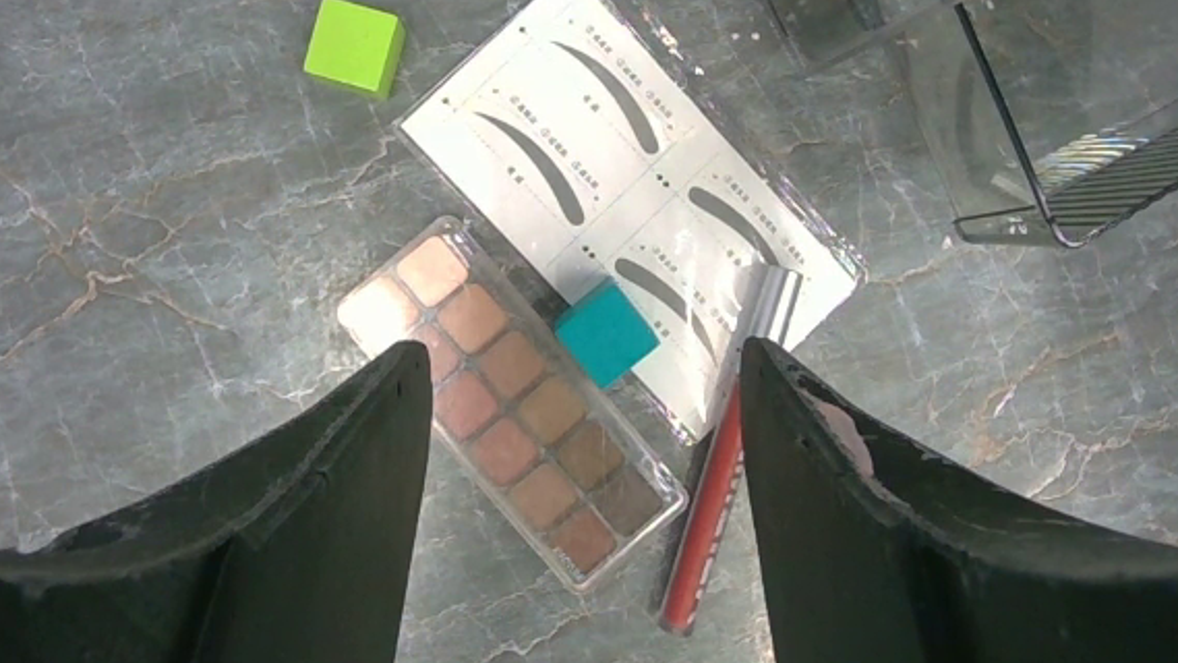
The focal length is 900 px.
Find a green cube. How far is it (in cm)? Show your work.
Location: (357, 34)
Opposite edges: (313, 36), (397, 59)
Size in pixels = sqrt((397 - 313)**2 + (59 - 36)**2) = 87 px
Actual size ~ 2.7 cm
Depth = focal length * actual size / size in pixels = 900 * 2.7 / 87 = 27.9 cm
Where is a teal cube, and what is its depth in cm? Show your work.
Location: (607, 334)
Opposite edges: (580, 303), (631, 365)
Size in pixels = sqrt((631 - 580)**2 + (365 - 303)**2) = 80 px
Actual size ~ 2.6 cm
Depth = focal length * actual size / size in pixels = 900 * 2.6 / 80 = 29.2 cm
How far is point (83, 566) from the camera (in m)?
0.062
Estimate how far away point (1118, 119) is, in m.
0.335
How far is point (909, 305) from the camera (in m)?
0.326
